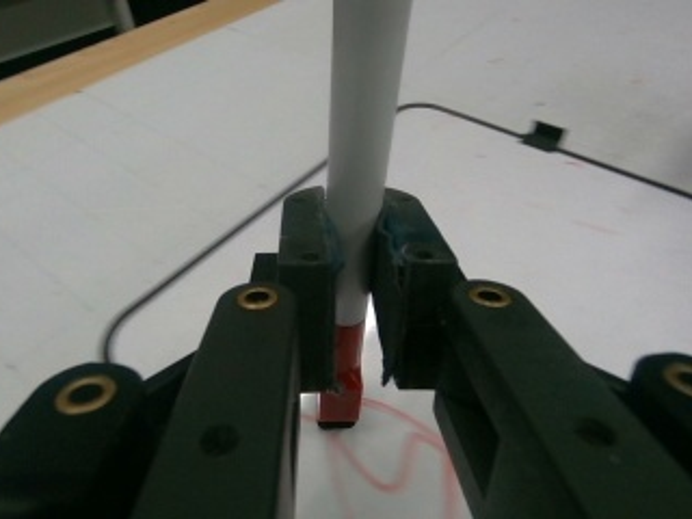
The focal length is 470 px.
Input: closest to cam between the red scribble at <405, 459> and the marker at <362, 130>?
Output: marker
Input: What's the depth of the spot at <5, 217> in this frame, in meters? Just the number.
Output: 0.196
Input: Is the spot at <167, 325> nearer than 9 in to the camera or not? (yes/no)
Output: yes
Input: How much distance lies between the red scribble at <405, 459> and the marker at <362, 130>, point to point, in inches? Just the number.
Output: 3.5
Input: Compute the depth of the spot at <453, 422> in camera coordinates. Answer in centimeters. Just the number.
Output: 8.1
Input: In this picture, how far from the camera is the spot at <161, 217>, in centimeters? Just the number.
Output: 19.8
